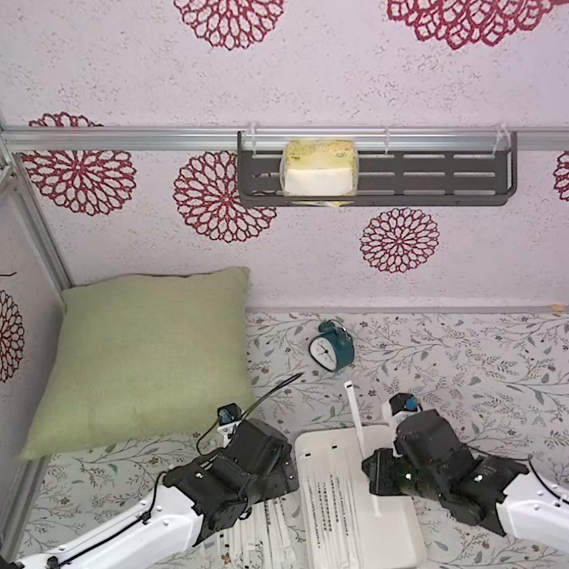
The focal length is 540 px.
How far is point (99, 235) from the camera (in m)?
1.116
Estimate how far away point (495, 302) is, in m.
1.281
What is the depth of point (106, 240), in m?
1.131
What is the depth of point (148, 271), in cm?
118.7
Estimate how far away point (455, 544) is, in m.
0.894
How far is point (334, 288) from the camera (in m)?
1.248
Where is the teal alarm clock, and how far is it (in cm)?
(333, 348), 108.2 cm
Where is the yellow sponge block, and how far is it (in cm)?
(325, 171), 92.4 cm
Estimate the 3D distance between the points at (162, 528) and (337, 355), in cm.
60.7
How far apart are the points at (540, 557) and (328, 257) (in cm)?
71.4
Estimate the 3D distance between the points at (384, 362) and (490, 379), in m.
0.220
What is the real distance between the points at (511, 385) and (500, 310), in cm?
23.0
